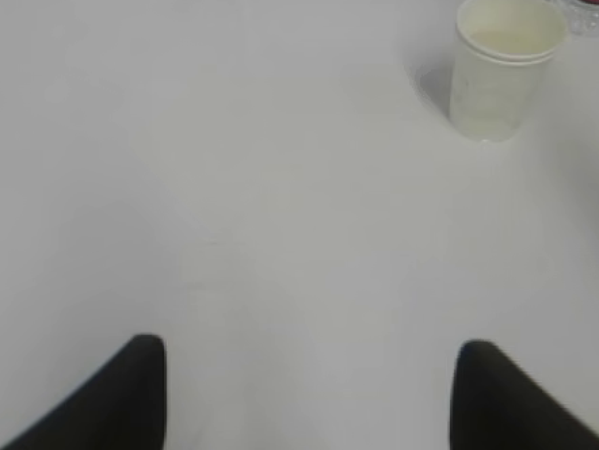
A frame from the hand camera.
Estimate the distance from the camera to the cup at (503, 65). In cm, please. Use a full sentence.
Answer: The image puts the cup at (503, 65) at a depth of 42 centimetres.
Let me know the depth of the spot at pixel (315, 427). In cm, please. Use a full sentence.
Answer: As far as I can tell, the spot at pixel (315, 427) is 35 centimetres from the camera.
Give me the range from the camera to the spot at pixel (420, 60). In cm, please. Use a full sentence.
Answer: In this image, the depth of the spot at pixel (420, 60) is roughly 53 centimetres.
